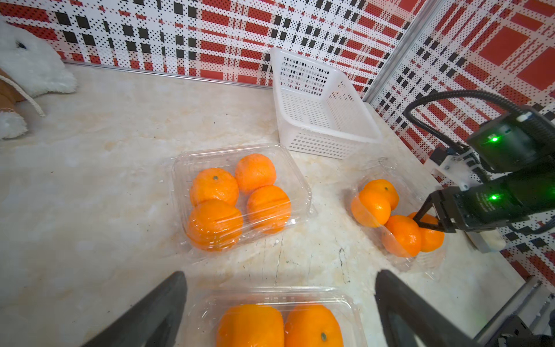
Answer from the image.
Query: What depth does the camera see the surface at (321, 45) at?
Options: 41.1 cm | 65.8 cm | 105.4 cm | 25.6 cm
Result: 65.8 cm
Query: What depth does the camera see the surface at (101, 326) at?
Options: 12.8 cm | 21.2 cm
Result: 21.2 cm
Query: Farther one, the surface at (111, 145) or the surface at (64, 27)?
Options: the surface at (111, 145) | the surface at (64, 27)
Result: the surface at (64, 27)
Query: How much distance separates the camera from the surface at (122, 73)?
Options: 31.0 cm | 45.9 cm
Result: 45.9 cm
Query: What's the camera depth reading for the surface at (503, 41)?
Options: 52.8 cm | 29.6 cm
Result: 52.8 cm
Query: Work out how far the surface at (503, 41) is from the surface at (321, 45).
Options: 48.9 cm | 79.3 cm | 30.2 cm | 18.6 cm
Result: 48.9 cm
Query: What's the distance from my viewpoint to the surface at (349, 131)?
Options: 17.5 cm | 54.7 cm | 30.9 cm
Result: 54.7 cm
